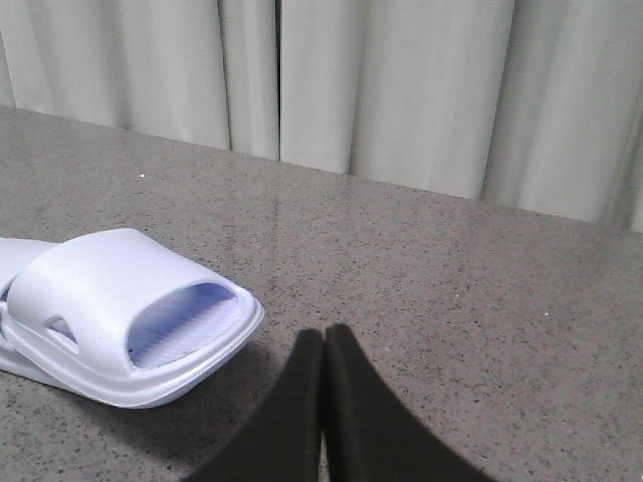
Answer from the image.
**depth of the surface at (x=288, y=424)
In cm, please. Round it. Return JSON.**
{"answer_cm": 7}

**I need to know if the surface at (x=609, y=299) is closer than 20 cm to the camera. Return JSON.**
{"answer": false}

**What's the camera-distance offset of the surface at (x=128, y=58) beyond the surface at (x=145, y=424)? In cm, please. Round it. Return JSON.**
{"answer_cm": 39}

